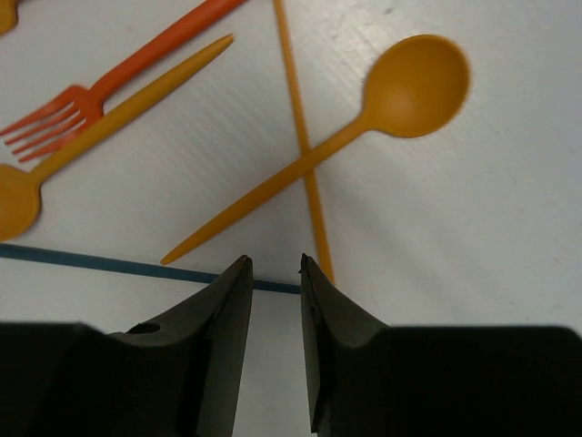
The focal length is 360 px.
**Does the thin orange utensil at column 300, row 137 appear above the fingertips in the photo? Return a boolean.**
True

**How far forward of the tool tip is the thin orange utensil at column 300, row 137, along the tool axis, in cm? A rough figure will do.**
6

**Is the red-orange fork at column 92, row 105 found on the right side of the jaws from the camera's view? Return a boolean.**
False

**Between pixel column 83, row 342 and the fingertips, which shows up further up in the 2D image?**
The fingertips

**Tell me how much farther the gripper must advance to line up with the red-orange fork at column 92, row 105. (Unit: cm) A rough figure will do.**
7

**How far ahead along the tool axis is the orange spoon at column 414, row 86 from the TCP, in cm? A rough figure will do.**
7

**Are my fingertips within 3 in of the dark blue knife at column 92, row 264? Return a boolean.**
False

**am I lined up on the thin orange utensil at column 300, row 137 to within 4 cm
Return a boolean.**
True

